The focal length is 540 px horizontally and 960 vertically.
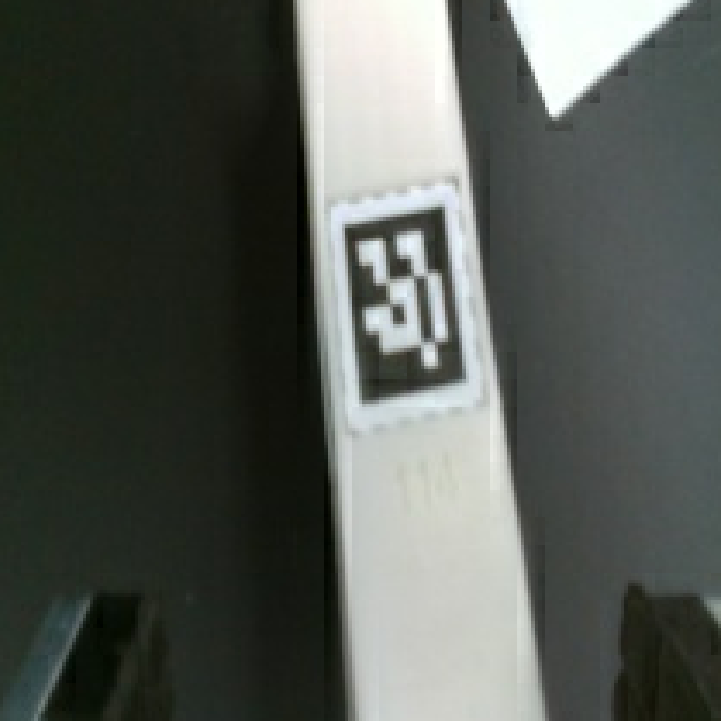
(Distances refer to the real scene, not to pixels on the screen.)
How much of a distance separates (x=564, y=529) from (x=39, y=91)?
0.466ft

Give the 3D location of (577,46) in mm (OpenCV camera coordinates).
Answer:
(59, -48, 148)

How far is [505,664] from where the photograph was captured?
0.090 metres

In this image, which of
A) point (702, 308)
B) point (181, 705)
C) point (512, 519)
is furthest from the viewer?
point (702, 308)

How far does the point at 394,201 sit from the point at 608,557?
0.070 meters

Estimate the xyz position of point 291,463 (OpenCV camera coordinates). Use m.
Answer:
(-0.016, 0.013, 0.126)

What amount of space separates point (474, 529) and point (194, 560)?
0.063 metres

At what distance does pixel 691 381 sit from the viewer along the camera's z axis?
0.443 feet

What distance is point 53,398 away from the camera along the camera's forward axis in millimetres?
125

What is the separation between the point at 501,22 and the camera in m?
0.148

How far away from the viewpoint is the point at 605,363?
0.440ft

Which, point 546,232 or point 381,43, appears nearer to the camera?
point 381,43

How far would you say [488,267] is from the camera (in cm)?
13.7

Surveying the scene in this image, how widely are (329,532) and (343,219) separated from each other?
0.043 m

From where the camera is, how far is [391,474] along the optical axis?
9.4 centimetres

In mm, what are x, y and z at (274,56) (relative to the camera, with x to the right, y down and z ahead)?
(-23, -45, 143)

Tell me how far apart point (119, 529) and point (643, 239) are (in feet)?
0.437

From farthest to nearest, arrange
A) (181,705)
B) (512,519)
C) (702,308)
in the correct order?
1. (702,308)
2. (181,705)
3. (512,519)

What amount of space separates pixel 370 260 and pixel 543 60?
0.075 meters

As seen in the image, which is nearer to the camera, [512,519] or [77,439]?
[512,519]

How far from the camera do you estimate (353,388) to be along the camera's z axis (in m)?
0.097

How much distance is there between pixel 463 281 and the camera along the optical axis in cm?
10.1

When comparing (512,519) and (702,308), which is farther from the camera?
(702,308)
